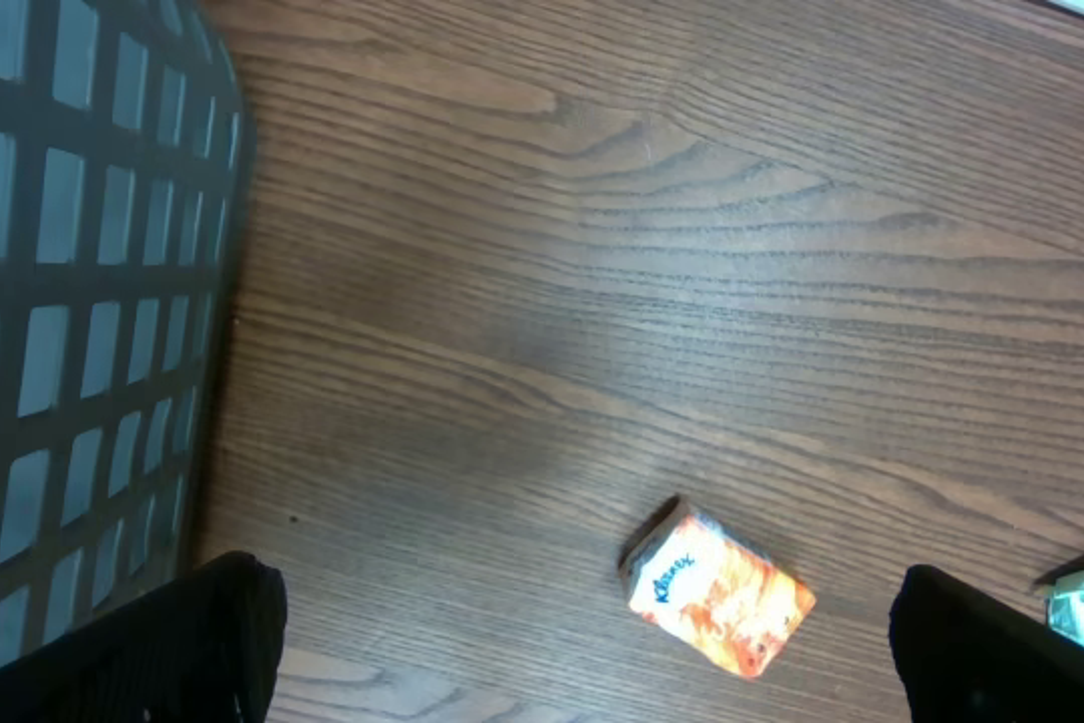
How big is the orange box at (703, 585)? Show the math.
Physical span: about 8.1 cm
Endpoints: (641, 541), (784, 644)
Span in the image = sqrt((784 - 641)^2 + (644 - 541)^2) = 176 px
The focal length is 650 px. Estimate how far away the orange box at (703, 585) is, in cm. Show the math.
Distance from the camera = focal length * physical span / span in the image = 650 * 8.1 / 176 = 29.9 cm
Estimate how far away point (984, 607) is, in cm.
7.8
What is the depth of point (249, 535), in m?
0.31
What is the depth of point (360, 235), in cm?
29.3
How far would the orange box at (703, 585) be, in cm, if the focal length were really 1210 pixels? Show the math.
Distance from the camera = focal length * physical span / span in the image = 1210 * 8.1 / 176 = 55.7 cm
